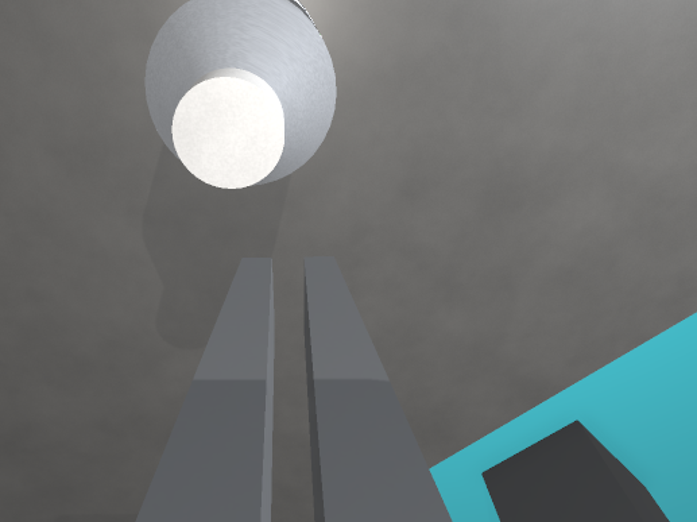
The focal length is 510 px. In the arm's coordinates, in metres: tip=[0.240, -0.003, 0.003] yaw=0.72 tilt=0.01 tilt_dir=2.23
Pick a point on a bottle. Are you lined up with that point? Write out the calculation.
Bottle: at (236, 103)
Going straight down, the gripper lands at: (285, 148)
Offset right in the image: about -0.013 m
Offset up in the image: about 0.020 m
Image right, in the arm's axes = (cos(yaw), sin(yaw)) = (cos(0.72), sin(0.72)) = (0.752, 0.659)
Image up, in the arm's axes = (-sin(yaw), cos(yaw)) = (-0.659, 0.752)
Move = offset right * image right + offset up * image up = -0.013 * (0.752, 0.659) + 0.020 * (-0.659, 0.752) = (-0.023, 0.006) m
Target = tip + move = (0.240, -0.003) + (-0.023, 0.006) = (0.217, 0.003) m
Distance to move = sqrt((-0.023)^2 + 0.006^2) = 0.024 m
Lined up (within 0.02 m)? 0.024 >= 0.02, so no
